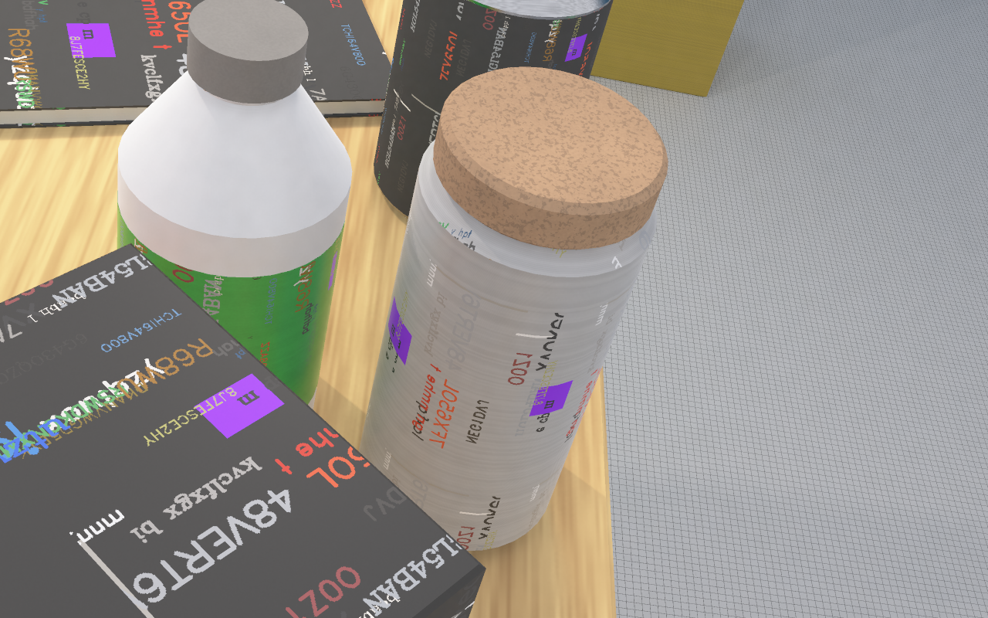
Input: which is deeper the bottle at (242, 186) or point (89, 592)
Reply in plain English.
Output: That's the bottle at (242, 186).
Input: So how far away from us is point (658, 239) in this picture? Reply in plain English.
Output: The depth is 203.0 centimetres.
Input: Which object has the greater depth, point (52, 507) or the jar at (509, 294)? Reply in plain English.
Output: the jar at (509, 294)
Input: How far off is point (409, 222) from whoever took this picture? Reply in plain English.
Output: Its depth is about 33.9 centimetres.
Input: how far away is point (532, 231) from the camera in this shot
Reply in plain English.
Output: About 30.7 centimetres.
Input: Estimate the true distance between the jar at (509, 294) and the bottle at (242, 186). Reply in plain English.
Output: 7.6 centimetres
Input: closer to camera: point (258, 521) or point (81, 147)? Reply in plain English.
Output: Going with point (258, 521).
